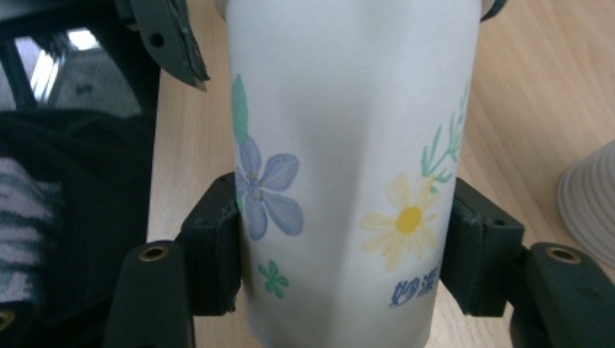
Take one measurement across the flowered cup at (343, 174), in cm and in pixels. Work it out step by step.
Real size: about 4.7 cm
Opposite edges: (237, 174), (454, 174)
Size in pixels = 454 - 237 = 217 px
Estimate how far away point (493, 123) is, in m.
0.214
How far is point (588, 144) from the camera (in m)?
0.204
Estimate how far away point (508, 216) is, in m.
0.071
